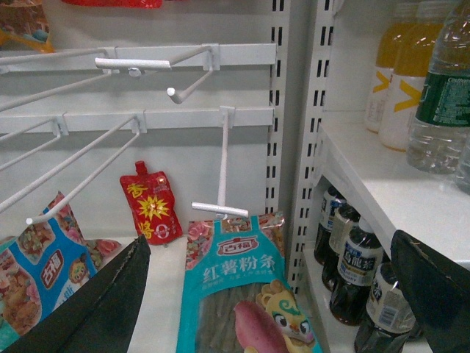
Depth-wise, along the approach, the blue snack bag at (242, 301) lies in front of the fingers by 8.1 in.
